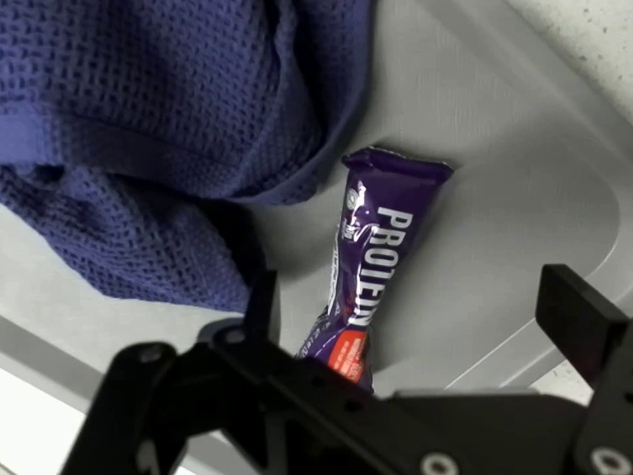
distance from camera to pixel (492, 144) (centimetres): 21.7
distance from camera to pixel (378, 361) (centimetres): 27.9
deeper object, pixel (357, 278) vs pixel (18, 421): pixel (18, 421)
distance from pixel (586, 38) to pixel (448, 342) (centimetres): 16.2
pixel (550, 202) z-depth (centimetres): 22.8
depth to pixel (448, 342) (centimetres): 26.9
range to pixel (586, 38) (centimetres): 19.8
